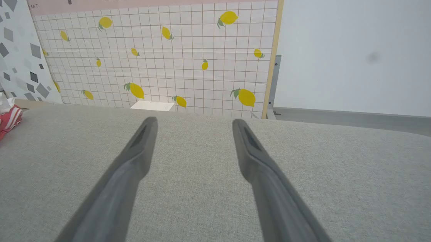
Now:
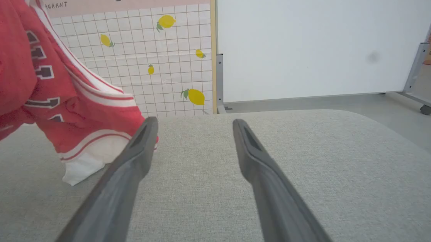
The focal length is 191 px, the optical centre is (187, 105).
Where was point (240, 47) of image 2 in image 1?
[301, 50]
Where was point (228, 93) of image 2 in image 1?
[282, 97]
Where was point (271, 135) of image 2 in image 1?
[349, 153]
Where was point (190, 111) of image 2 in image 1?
[238, 112]
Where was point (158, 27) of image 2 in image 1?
[219, 23]
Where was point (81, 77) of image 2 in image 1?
moved
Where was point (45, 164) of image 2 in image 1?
[119, 143]
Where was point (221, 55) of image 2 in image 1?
[279, 57]
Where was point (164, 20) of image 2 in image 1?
[226, 16]
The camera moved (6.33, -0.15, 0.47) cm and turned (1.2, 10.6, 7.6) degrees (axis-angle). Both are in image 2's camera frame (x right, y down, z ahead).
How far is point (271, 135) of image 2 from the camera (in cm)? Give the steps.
Match in image 1: (349, 153)
Lens distortion: too large to triangulate
Depth ≈ 35.0 cm
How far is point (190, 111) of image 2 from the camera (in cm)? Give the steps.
Match in image 1: (238, 112)
Lens distortion: small
With the camera's turn undone = (238, 112) rotated by (-1.2, -10.6, -7.6) degrees = (202, 111)
Shift in x = 202 - 190 = 12 px
Pixels from centre = 202 - 187 = 15 px
Depth = (focal length × move right - pixels from centre × move ahead) / shift = (191 × 6.33 - 15 × 0.47) / 12 = (1209.03 - 7.05) / 12 = 1201.98 / 12 = 100.2 cm
